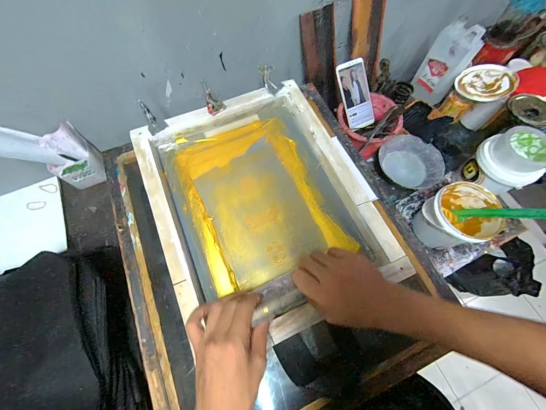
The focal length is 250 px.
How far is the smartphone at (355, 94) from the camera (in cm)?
60.9
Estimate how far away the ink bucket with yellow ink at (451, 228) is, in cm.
55.3
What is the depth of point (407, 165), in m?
0.622
